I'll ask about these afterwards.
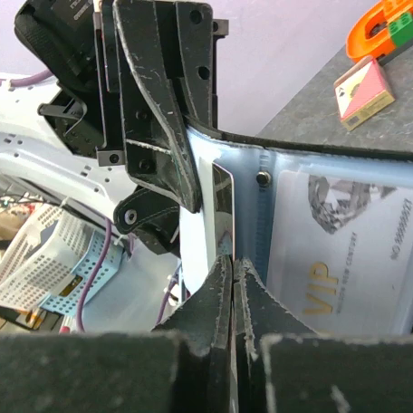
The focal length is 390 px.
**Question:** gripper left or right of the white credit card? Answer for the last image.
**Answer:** left

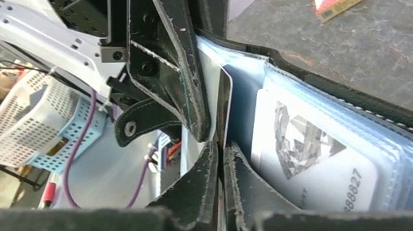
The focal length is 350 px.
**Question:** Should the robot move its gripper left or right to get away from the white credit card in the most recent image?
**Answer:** left

